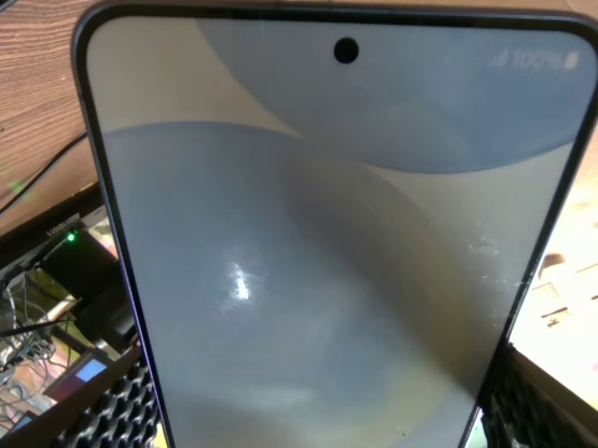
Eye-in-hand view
If you measured straight from pixel column 259, row 204 to pixel column 20, row 64 with a ruler, what would you get? Give it in centimeters. Leave out the unit.
=> 22.4
Measure pixel column 207, row 130 to pixel column 533, row 153, straight line. Give it in centimeters. Leave out the unit.
=> 5.1
Measure how far pixel column 64, row 273 and pixel column 192, row 88 are from each other. Give it in centimeters. Leave out the unit.
=> 45.4
Along the viewing direction, how far away is pixel column 533, row 153? Give it in centimeters. Leave out the unit.
=> 6.1
Is pixel column 64, row 273 located more distant from the camera compared to pixel column 259, row 204? (Y/N)
=> Y.
So which is further, pixel column 20, row 64 or pixel column 192, row 88?
=> pixel column 20, row 64
Depth of pixel column 500, row 187 from the viewer? Give it in centimeters. Leave out the unit.
=> 6.4
